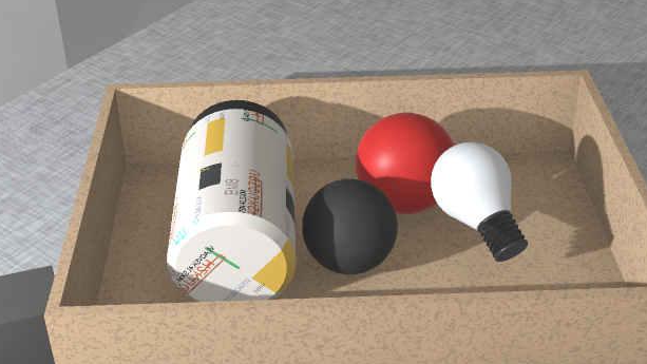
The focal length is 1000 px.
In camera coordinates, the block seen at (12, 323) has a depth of 612 mm.
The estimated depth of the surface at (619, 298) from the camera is 582 mm.
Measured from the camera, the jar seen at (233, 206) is 635 mm away.
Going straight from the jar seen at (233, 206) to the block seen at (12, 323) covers 153 mm.
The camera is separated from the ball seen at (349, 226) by 665 mm.
